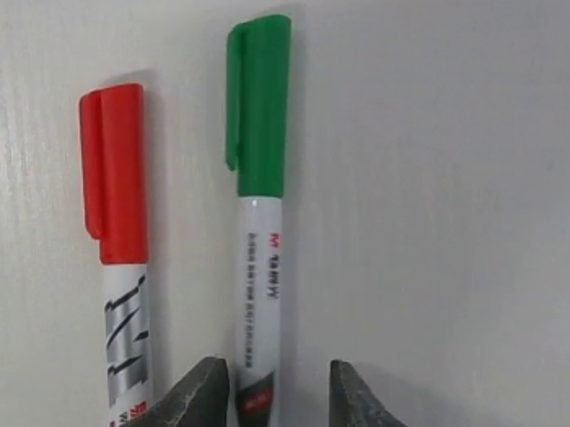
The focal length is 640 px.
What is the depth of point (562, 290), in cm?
15.6
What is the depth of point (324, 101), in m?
0.152
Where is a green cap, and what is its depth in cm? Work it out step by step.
Position in the image: (261, 41)
Edge pixels: (251, 194), (260, 18)
Span in the image = √((260 - 251)² + (194 - 18)²) = 176 px
True span ≈ 3.9 cm
Distance from the camera = focal length × true span / span in the image = 640 × 3.9 / 176 = 14.2 cm
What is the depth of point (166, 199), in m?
0.152
